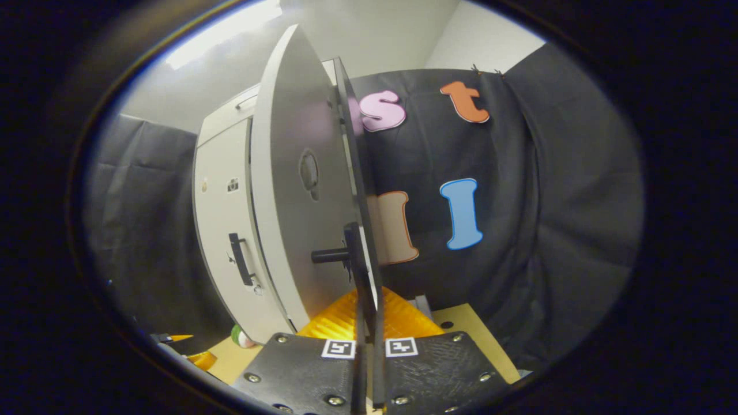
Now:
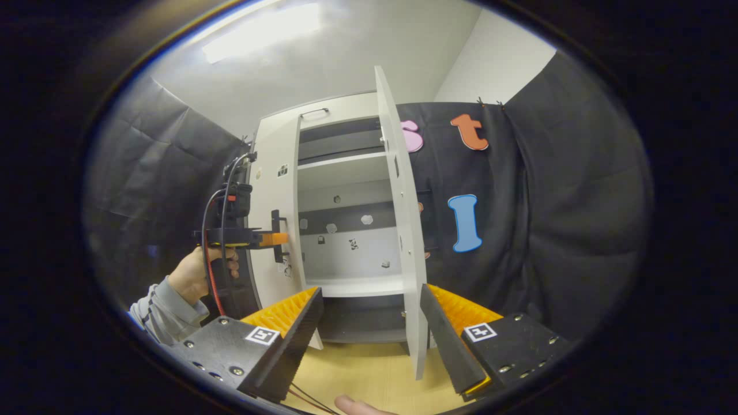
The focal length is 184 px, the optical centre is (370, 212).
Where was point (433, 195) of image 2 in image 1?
[421, 182]
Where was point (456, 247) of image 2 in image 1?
[451, 244]
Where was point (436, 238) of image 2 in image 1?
[425, 236]
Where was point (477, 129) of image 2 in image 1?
[474, 98]
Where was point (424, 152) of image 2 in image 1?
[407, 127]
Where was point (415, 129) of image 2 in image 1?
[395, 100]
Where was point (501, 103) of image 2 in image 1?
[500, 72]
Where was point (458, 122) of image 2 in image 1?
[450, 90]
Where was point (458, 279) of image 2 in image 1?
[454, 279]
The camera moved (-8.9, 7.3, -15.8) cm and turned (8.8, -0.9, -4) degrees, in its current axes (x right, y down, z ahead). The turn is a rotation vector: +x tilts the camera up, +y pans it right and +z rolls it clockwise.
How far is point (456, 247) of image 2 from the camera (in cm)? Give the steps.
In image 1: (451, 244)
Lens distortion: too large to triangulate
Estimated depth: about 76.5 cm
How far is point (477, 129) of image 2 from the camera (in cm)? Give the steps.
In image 1: (474, 98)
Lens distortion: too large to triangulate
Estimated depth: about 76.0 cm
